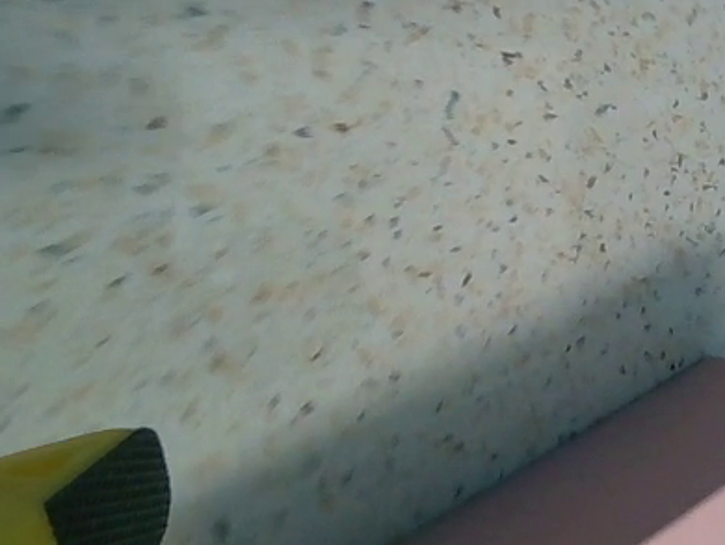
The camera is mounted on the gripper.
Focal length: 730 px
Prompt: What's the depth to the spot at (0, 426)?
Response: 0.143m.

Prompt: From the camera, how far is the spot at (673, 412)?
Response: 0.183m.

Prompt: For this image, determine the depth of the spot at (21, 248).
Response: 0.139m.

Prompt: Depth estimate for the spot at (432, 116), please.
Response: 0.159m.

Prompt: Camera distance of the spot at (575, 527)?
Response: 0.162m.

